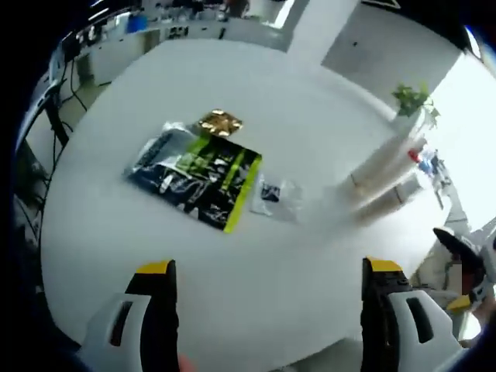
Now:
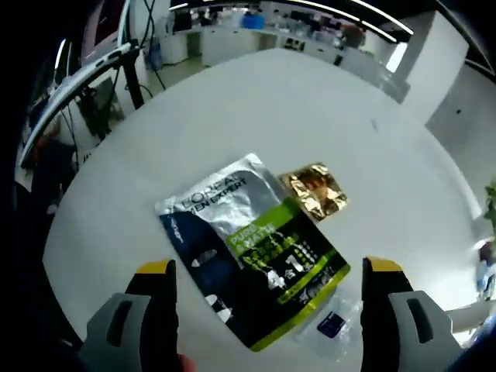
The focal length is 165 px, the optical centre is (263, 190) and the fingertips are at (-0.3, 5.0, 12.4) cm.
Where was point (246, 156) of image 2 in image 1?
[166, 122]
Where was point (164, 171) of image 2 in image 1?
[116, 153]
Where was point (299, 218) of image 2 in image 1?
[213, 140]
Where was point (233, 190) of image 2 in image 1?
[166, 141]
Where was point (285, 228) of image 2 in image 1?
[206, 148]
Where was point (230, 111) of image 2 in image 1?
[145, 101]
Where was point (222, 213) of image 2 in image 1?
[166, 156]
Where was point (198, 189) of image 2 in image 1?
[144, 151]
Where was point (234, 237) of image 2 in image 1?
[179, 163]
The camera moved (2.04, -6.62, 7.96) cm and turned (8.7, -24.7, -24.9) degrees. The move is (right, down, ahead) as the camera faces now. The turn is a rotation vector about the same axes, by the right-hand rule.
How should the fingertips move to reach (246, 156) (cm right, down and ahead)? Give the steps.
Same point in image 1: (166, 122)
Lens distortion: too large to triangulate
Depth by eye ≈ 18.2 cm
Right of the camera = (x - centre x) × depth / focal length = (246 - 263) × 18.2 / 165 = -1.9 cm
Down from the camera = (y - centre y) × depth / focal length = (156 - 190) × 18.2 / 165 = -3.8 cm
From the fingertips = (right, down, depth) - fingertips = (-1.9, -3.8, 18.2) - (-0.3, 5.0, 12.4) = (-1.6, -8.8, 5.8) cm
Is that point where the fingertips would close? no
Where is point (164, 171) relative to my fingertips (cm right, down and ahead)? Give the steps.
Same point in image 1: (116, 153)
Lens distortion: too large to triangulate
Depth by eye ≈ 15.7 cm
Right of the camera ≈ -10.9 cm
Down from the camera ≈ -2.1 cm
From the fingertips = (right, down, depth) - fingertips = (-10.9, -2.1, 15.7) - (-0.3, 5.0, 12.4) = (-10.6, -7.1, 3.3) cm
Is that point where the fingertips would close? no
